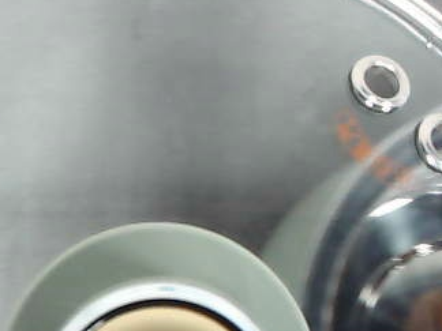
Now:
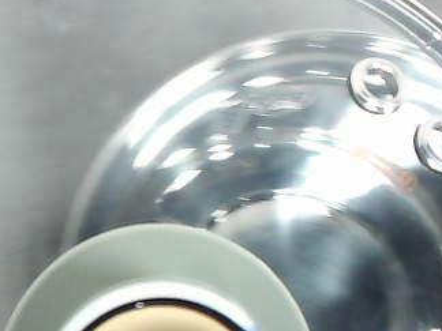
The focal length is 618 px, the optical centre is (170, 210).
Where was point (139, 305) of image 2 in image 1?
moved
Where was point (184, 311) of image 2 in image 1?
moved
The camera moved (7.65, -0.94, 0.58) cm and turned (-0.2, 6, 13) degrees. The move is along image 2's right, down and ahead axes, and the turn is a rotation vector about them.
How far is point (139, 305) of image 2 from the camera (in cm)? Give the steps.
Match in image 1: it moved, so can't triangulate
Estimated depth ≈ 10.8 cm
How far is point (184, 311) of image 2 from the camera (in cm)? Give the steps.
Match in image 1: it moved, so can't triangulate
Estimated depth ≈ 10.8 cm
